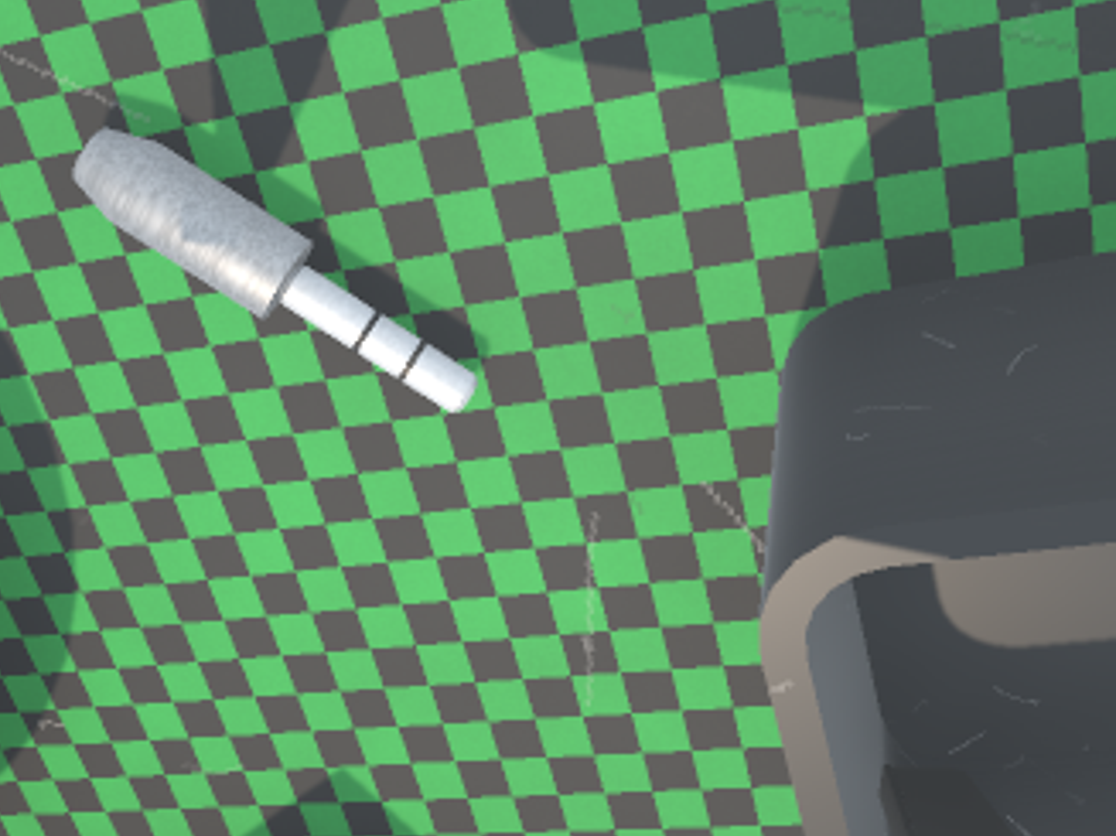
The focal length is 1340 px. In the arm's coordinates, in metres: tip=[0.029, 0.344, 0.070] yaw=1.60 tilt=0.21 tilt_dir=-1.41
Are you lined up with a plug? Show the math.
Plug: pixel (250, 257)
Going straight down, the gripper lands at: (554, 428)
Gap right in the picture ~ -0.040 m
Gap up in the picture ~ 0.027 m
Picture right, in the arm's axes = (cos(yaw), sin(yaw)) = (cos(1.60), sin(1.60)) = (-0.029, 1.000)
Picture up, in the arm's axes = (-sin(yaw), cos(yaw)) = (-1.000, -0.029)
Move = gap right * picture right + gap up * picture up = -0.040 * (-0.029, 1.000) + 0.027 * (-1.000, -0.029) = (-0.026, -0.041) m
New position = tip + move = (0.029, 0.344) + (-0.026, -0.041) = (0.003, 0.303) m
Length of the move = sqrt((-0.026)**2 + (-0.041)**2) = 0.049 m
Lined up (within 0.02 m)? 0.049 >= 0.02, so no
